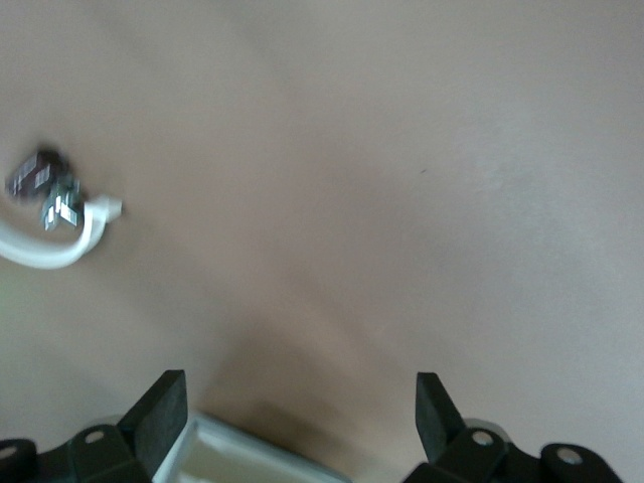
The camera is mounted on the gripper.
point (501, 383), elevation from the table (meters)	0.000
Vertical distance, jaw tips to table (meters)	0.236
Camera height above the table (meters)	0.345
